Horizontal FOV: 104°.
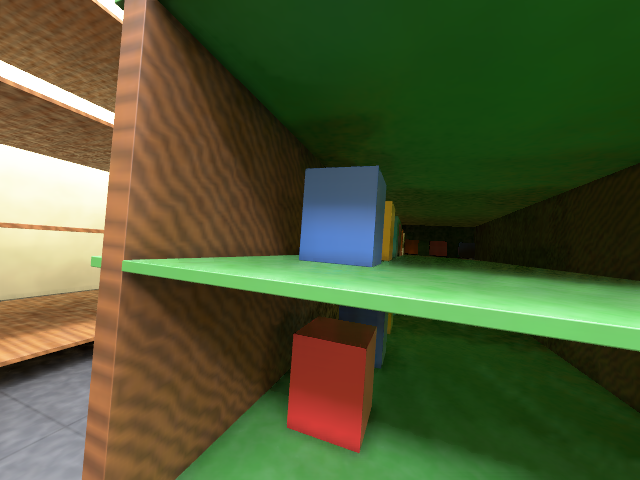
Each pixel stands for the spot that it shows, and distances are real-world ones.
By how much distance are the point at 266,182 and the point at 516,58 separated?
700 mm

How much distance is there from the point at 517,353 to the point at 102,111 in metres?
4.741

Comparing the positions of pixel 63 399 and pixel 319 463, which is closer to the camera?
pixel 319 463

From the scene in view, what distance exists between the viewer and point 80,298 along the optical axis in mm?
2148

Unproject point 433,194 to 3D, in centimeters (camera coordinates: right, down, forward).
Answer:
(83.1, -33.3, 184.4)

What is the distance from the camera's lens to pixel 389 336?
161.1 centimetres

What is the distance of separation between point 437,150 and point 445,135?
0.143 m

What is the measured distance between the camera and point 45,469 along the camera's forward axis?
0.777 m

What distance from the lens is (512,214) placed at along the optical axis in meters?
2.325

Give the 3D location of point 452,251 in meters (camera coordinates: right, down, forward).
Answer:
(2.016, 0.175, 3.834)

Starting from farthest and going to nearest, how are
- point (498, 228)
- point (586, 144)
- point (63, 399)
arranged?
point (498, 228)
point (63, 399)
point (586, 144)

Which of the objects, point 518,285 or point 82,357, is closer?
point 518,285

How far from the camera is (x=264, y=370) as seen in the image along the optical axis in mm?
903

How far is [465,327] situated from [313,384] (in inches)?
66.06

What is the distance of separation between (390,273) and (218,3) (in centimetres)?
61.7

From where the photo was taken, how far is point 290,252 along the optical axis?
3.411ft

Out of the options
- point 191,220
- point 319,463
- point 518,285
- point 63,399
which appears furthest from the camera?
point 63,399

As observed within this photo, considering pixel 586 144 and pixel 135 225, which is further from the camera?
pixel 586 144

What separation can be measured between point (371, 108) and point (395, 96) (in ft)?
0.285

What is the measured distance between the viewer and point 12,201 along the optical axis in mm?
2457

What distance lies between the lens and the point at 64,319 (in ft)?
5.364

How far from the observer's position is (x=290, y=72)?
0.636m

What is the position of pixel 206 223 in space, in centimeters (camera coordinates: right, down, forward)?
(-27.4, -4.0, 60.8)
